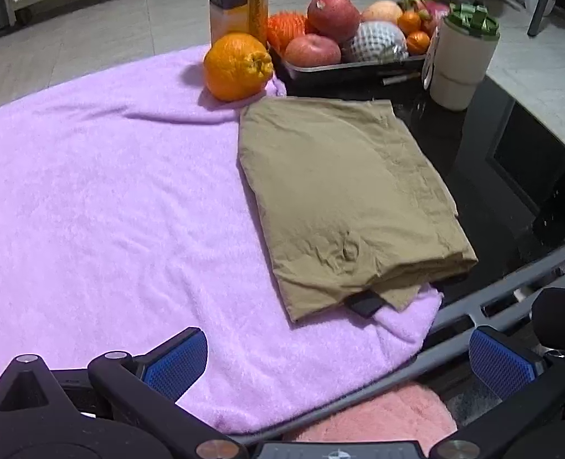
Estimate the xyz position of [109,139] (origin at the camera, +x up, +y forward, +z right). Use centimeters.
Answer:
(11.8, 51.1, -23.4)

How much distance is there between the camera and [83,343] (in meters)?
0.34

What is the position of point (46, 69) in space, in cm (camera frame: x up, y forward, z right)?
(65.2, 142.5, -100.5)

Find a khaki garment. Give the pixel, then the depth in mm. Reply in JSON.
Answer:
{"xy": [343, 197], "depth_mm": 392}

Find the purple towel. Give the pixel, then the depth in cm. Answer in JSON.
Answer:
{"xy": [61, 197], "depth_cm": 44.7}

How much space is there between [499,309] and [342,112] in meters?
0.29

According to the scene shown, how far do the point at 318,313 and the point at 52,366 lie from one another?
25.2cm

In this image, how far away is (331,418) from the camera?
12.11 inches

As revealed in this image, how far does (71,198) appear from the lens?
445mm

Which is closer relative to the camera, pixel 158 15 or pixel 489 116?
pixel 489 116

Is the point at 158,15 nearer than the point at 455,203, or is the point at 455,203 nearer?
the point at 455,203

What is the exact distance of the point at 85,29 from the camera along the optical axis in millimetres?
1659

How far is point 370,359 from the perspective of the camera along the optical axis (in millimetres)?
323

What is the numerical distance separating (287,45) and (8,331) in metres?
0.53

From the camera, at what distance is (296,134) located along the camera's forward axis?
456 mm

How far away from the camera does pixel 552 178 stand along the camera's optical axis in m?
0.48

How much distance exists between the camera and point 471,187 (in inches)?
18.38

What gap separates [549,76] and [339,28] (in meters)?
1.44
